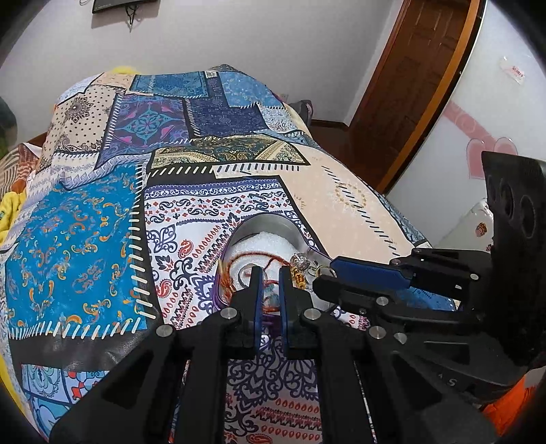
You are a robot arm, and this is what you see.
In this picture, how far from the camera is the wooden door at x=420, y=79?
110.5cm.

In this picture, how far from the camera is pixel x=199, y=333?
6.6cm.

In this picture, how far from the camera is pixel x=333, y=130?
197.4cm.

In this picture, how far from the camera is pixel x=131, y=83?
43.0cm.

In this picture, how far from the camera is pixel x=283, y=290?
10.0cm.

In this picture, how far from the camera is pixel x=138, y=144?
33.1cm.

